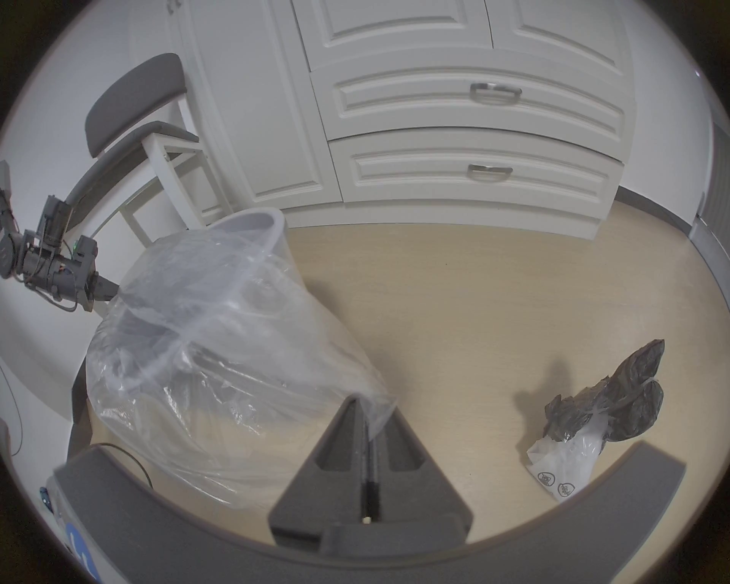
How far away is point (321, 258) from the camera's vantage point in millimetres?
523

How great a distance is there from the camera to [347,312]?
1.254ft

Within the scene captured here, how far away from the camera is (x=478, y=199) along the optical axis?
1.440 feet

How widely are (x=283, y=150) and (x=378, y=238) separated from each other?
0.38 m

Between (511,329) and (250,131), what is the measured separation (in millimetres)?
810

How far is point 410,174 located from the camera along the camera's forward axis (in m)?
0.45

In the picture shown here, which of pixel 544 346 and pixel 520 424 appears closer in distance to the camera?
pixel 520 424

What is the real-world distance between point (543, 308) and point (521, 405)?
19.9 centimetres

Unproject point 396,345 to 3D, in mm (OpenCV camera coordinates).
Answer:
(52, 87, 316)

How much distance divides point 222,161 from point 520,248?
961 mm

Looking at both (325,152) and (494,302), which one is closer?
(494,302)

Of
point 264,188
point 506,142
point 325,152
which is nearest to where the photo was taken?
point 506,142

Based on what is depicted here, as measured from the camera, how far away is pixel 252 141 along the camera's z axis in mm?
451

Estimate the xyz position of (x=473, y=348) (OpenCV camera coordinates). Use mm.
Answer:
(173, 88, 285)

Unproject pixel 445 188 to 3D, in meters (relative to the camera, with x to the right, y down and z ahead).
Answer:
(0.207, -0.267, 0.447)

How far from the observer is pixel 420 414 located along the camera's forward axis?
23.8cm

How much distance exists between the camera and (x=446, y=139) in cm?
35.7

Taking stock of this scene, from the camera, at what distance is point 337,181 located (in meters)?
0.51

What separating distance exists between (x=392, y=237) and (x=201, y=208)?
89.0 cm

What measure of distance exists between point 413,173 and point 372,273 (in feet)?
0.91

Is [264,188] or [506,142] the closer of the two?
[506,142]

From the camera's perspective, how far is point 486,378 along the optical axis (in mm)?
249

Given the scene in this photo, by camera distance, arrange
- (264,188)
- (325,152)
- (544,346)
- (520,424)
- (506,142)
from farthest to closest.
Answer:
(264,188), (325,152), (506,142), (544,346), (520,424)
